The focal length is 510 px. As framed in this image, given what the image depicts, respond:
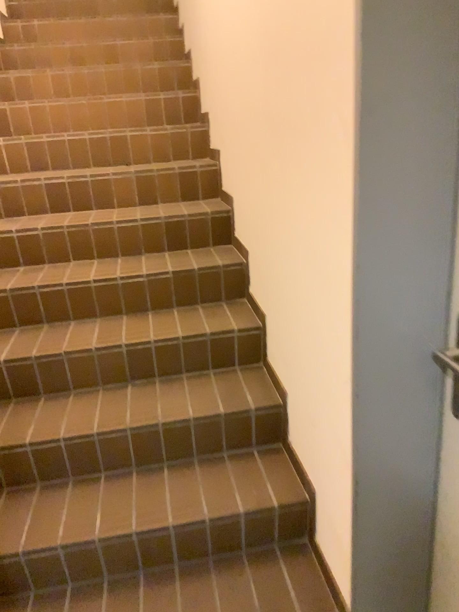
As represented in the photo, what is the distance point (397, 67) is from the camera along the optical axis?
85cm

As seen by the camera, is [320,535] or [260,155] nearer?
[320,535]

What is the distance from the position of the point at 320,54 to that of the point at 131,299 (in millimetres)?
1281

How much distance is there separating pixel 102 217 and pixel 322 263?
1475 mm

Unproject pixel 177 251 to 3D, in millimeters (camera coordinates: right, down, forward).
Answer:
(-234, -219, 2303)

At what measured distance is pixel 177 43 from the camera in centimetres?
331

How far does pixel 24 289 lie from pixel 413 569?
1646mm

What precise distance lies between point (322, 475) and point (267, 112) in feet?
3.57

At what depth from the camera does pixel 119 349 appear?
186cm

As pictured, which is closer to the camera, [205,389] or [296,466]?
[296,466]

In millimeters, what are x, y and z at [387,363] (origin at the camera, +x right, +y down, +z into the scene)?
(315, 127, 1005)

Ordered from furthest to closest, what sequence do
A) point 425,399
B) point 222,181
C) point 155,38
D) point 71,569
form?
1. point 155,38
2. point 222,181
3. point 71,569
4. point 425,399

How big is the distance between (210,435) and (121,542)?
1.40 ft

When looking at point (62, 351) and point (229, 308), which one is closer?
point (62, 351)

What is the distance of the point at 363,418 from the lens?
1.06 meters

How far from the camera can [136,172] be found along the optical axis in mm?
2588

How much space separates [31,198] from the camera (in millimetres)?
2416

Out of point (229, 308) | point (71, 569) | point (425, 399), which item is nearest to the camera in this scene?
point (425, 399)

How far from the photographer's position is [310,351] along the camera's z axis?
138cm

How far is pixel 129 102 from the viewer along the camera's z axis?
297 cm

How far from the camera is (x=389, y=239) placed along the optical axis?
3.08 ft

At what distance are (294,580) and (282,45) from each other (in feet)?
4.86

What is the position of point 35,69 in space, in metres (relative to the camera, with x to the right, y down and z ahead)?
(-1.17, -1.39, 3.08)
